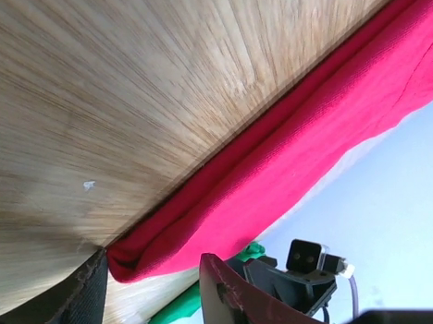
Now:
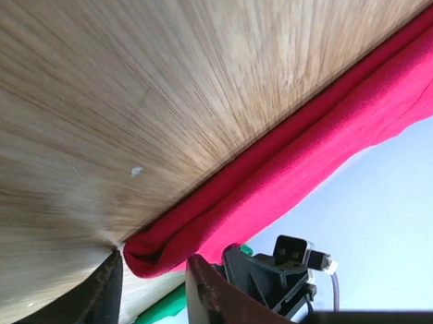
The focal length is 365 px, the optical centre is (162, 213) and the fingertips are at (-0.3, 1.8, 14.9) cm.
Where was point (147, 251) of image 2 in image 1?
[126, 257]
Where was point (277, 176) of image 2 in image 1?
[256, 171]
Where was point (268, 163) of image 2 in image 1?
[243, 162]
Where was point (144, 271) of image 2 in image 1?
[124, 277]
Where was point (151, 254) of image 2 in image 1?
[131, 260]
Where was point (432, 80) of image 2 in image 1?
[413, 72]
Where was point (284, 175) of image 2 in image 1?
[265, 170]
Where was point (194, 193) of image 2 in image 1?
[170, 199]
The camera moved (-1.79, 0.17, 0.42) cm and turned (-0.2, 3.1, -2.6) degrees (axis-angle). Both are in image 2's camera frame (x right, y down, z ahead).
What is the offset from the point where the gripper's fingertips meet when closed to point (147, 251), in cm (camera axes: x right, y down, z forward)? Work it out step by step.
Same point in image 1: (126, 257)
Lens distortion: small
Without the rotation = (126, 257) rotated by (0.2, -3.1, 2.6) degrees = (104, 254)
Disparity in x = 104 - 147 = -43 px
Pixels from centre = 104 - 162 = -58 px
Depth = (focal length × move right - pixels from centre × move ahead) / disparity = (365 × (-1.79) - (-58) × 0.42) / (-43) = (-653.35 - (-24.36)) / (-43) = -628.99 / (-43) = 14.6 cm
Right of the camera = (x - centre x) × depth / focal length = (147 - 162) × 14.6 / 365 = -0.6 cm
Down from the camera = (y - centre y) × depth / focal length = (251 - 213) × 14.6 / 365 = 1.5 cm
Offset = (right, down, depth) - fingertips = (-0.6, 1.5, 14.6) - (-0.3, 1.8, 14.9) = (-0.3, -0.3, -0.3) cm
Would closing now pinch that exact spot? yes
